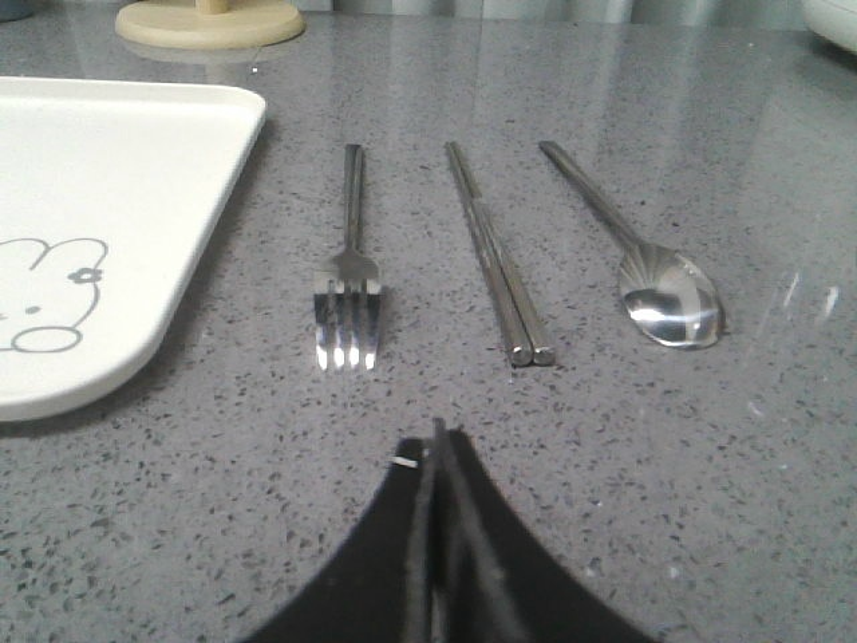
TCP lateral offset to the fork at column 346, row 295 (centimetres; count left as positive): 3
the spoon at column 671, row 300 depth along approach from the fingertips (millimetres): 134
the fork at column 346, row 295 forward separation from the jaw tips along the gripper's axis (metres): 0.11
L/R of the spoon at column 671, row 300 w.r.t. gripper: right
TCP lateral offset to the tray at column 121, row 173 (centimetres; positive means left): 15
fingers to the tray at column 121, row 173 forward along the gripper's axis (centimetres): 22
